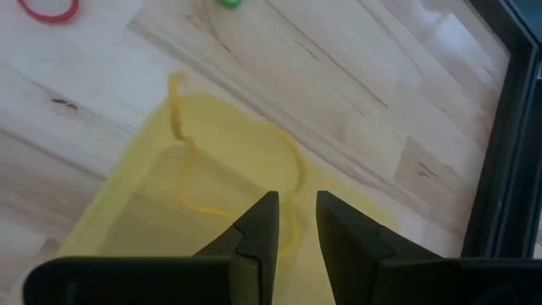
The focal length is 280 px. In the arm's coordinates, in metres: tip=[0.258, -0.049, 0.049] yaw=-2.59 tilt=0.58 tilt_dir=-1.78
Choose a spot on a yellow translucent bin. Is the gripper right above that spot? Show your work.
Yellow translucent bin: at (207, 157)
Going straight down, the gripper lands at: (243, 188)
Error right in the image ~ -0.022 m
Error up in the image ~ 0.019 m
Image right, in the arm's axes = (cos(yaw), sin(yaw)) = (cos(-2.59), sin(-2.59)) = (-0.852, -0.524)
Image up, in the arm's axes = (-sin(yaw), cos(yaw)) = (0.524, -0.852)
Move = error right * image right + error up * image up = -0.022 * (-0.852, -0.524) + 0.019 * (0.524, -0.852) = (0.029, -0.005) m
Target = tip + move = (0.258, -0.049) + (0.029, -0.005) = (0.287, -0.054) m
Distance to move = sqrt(0.029**2 + (-0.005)**2) = 0.029 m
Lined up (within 0.02 m)? 0.029 >= 0.02, so no
